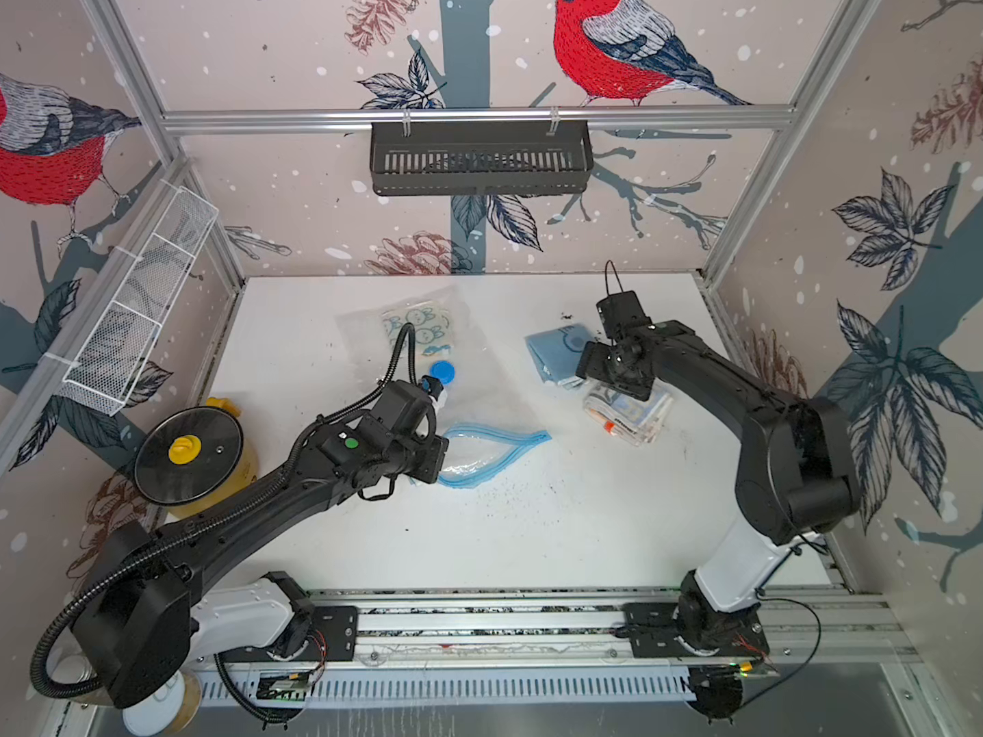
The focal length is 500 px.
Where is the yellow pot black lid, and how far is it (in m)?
(188, 452), 0.790 m
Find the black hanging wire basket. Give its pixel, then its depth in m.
(407, 158), 0.954 m
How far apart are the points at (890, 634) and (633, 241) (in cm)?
83.4
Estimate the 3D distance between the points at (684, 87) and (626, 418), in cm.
62.9
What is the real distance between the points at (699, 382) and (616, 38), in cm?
63.0
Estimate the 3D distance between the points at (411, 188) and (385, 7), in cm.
29.6
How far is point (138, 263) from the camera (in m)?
0.793
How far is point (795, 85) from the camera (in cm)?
90.7
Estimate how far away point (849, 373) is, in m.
0.813
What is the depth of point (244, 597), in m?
0.580
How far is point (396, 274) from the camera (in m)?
1.272
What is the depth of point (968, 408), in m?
0.619
